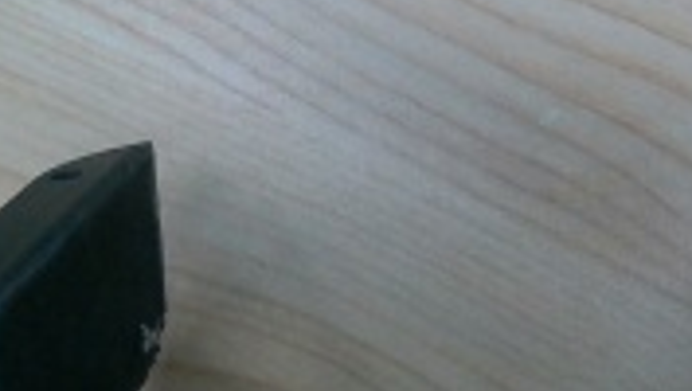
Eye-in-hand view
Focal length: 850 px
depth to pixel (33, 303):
6.9 centimetres
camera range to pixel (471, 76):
11.9 centimetres
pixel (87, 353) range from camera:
7.7 centimetres
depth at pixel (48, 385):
7.1 centimetres
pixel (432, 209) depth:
11.2 centimetres
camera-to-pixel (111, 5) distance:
12.8 centimetres
